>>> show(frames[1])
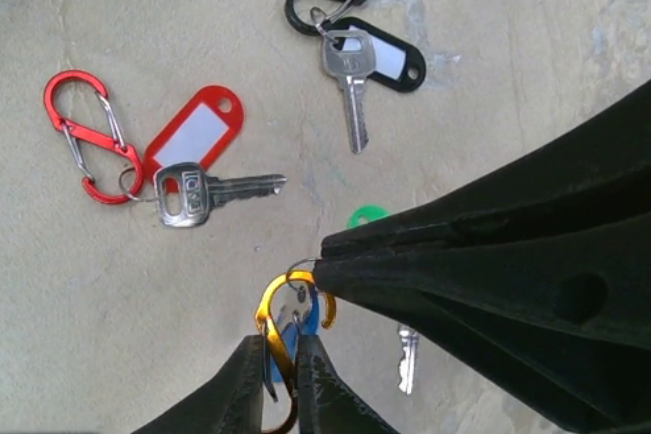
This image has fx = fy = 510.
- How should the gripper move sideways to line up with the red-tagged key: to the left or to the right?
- Left.
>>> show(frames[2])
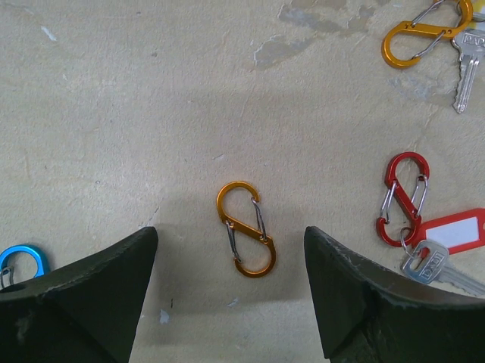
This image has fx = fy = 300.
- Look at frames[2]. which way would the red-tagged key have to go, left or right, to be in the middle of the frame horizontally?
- Left.
